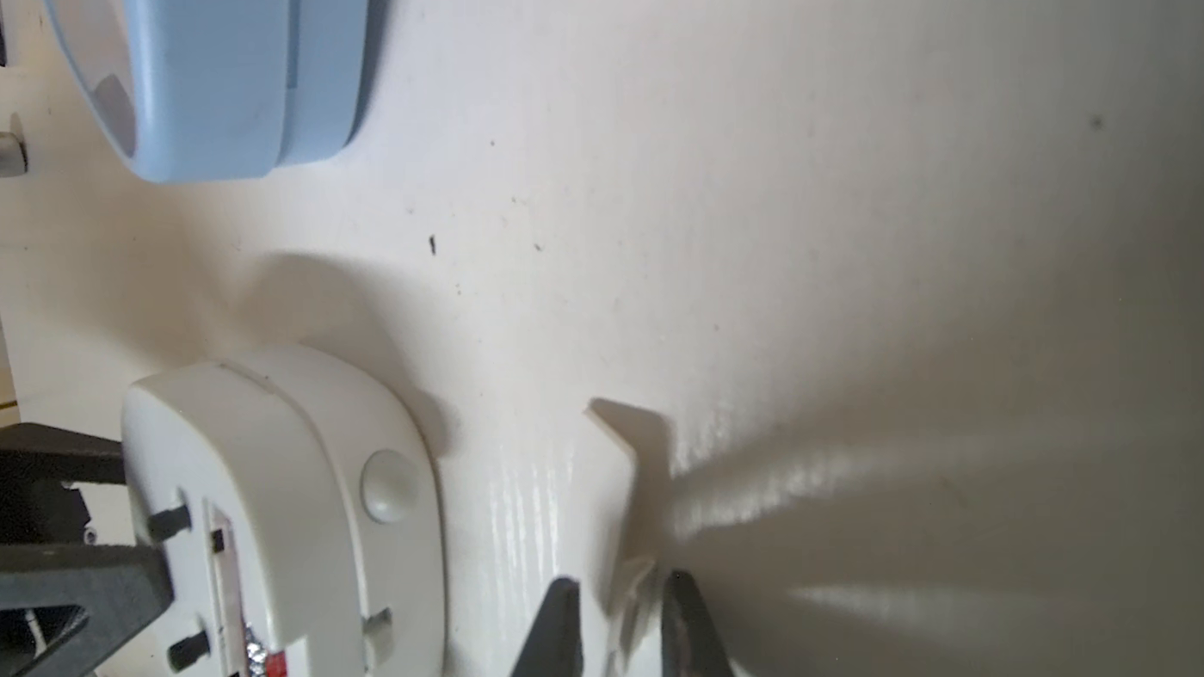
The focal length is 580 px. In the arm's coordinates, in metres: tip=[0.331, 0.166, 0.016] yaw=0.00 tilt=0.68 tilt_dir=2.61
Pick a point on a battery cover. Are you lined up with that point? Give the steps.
Battery cover: pixel (629, 465)
Where the gripper would land if lowered straight down: (629, 594)
Error right in the image ≈ 0.001 m
Error up in the image ≈ 0.022 m
Image right, in the arm's axes = (cos(yaw), sin(yaw)) = (cos(0.00), sin(0.00)) = (1.000, 0.000)
Image up, in the arm's axes = (-sin(yaw), cos(yaw)) = (0.000, 1.000)
Move = error right * image right + error up * image up = 0.001 * (1.000, 0.000) + 0.022 * (0.000, 1.000) = (0.001, 0.022) m
New position = tip + move = (0.331, 0.166) + (0.001, 0.022) = (0.332, 0.188) m
Distance to move = sqrt(0.001^2 + 0.022^2) = 0.022 m
Lined up (within 0.02 m)? 0.022 >= 0.02, so no
